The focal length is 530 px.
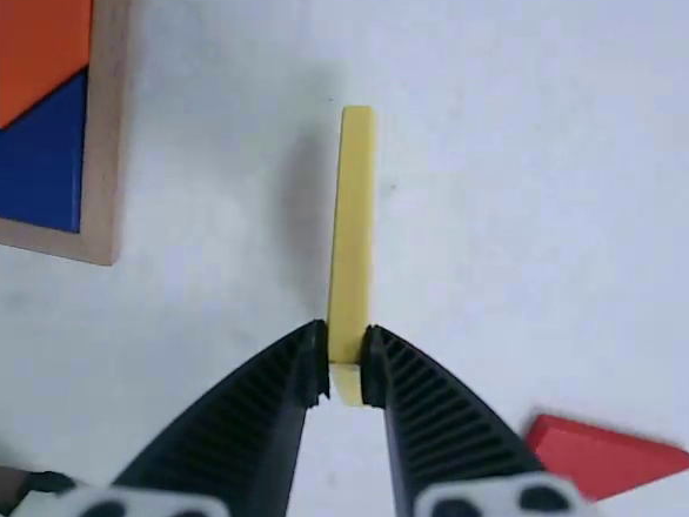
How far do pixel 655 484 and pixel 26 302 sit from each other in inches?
9.94

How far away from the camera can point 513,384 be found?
7.82 inches

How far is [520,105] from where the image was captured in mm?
159

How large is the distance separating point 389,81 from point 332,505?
16.8cm

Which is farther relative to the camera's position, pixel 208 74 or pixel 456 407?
pixel 208 74

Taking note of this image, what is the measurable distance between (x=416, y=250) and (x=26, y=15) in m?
0.128

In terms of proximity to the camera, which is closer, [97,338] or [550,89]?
[550,89]

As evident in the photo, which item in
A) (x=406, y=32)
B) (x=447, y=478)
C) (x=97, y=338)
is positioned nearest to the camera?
(x=447, y=478)

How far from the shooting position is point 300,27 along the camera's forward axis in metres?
0.150

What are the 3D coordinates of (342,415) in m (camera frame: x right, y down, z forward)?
(-0.001, 0.060, 0.201)

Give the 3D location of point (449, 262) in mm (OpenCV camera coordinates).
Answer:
(36, 1, 179)

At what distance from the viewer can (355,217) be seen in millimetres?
133

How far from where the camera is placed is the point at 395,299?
183mm

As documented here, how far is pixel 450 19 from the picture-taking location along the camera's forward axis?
0.491 feet

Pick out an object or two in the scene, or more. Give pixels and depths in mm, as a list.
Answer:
- tray (109, 123): 153 mm

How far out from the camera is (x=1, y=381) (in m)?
0.196

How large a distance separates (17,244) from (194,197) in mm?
55

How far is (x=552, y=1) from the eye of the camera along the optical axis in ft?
0.488
